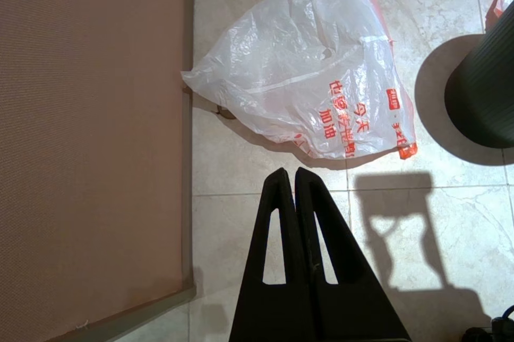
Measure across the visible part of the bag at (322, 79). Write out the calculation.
Real size ≈ 37.8 cm
Edge pixels: (183, 79), (399, 79)
Size in the image = 399 − 183 = 216 px
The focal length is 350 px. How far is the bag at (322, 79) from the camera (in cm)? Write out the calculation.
Distance = focal length × real size ÷ size in the image = 350 × 37.8 ÷ 216 = 61.2 cm
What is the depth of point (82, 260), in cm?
33.8
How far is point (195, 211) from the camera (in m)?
0.674
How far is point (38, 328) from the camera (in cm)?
28.4
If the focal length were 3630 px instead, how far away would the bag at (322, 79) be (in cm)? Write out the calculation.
Distance = focal length × real size ÷ size in the image = 3630 × 37.8 ÷ 216 = 635.2 cm
